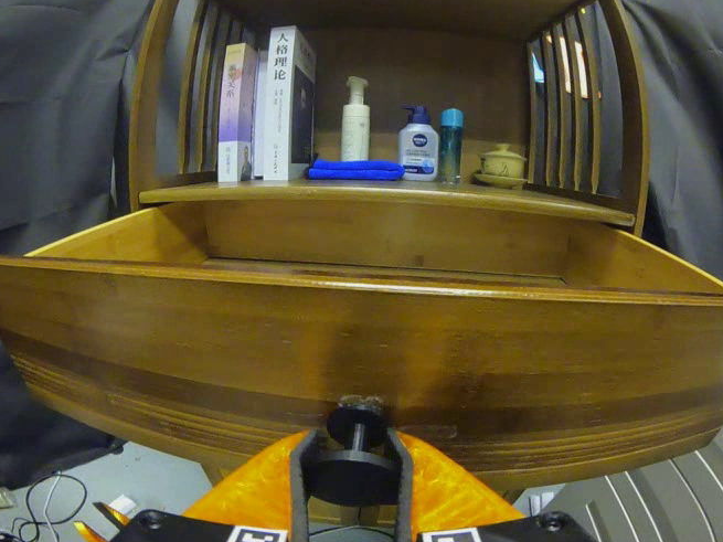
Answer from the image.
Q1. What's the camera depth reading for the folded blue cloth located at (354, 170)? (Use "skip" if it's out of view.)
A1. 493 mm

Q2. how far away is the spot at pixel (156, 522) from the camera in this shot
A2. 56 mm

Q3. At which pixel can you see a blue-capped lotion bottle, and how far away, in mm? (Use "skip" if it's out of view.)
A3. (418, 146), 522 mm

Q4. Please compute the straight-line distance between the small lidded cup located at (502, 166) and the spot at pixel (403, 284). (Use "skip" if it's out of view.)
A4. 496 mm

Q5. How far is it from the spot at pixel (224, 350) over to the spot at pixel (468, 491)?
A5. 116 mm

